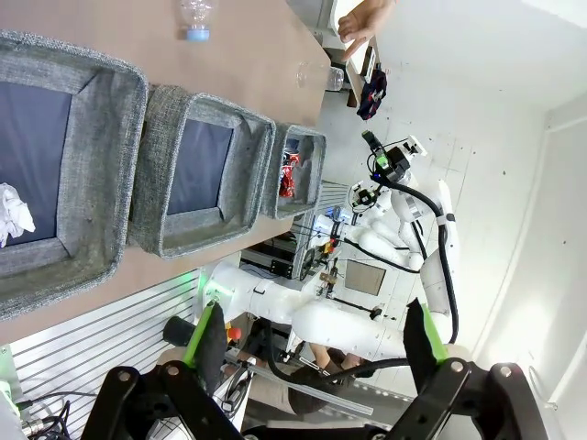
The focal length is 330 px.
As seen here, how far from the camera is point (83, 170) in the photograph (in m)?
0.320

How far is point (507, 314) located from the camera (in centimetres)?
313.0

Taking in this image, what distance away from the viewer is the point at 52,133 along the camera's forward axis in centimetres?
27.1

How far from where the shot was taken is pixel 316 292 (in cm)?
252.2

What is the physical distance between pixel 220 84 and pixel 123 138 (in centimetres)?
28.8

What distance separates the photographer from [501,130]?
11.249ft

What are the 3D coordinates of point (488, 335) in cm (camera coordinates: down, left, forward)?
(134.2, -234.3, 343.0)

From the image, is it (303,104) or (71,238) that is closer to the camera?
(71,238)

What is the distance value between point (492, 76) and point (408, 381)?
3.909 meters

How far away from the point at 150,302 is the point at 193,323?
9.87 inches

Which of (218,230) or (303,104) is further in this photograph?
(303,104)

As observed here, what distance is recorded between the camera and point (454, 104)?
3.589m

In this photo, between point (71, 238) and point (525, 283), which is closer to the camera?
point (71, 238)

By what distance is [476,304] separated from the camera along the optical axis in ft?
11.809

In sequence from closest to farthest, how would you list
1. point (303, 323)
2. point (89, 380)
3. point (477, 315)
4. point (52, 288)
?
1. point (52, 288)
2. point (89, 380)
3. point (303, 323)
4. point (477, 315)

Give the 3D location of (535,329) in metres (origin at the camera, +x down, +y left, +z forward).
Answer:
(0.991, -2.264, 2.460)

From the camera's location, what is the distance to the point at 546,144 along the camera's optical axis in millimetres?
3187

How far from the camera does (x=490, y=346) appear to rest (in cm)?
325.5

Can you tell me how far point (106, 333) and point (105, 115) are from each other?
19.79 inches

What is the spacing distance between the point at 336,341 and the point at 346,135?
3507mm

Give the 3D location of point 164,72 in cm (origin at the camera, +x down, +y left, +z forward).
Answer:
(-21.1, 18.2, 40.5)

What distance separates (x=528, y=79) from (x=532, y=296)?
7.354ft

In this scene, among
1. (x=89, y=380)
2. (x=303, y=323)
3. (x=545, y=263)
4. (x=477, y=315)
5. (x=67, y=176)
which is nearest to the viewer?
(x=67, y=176)
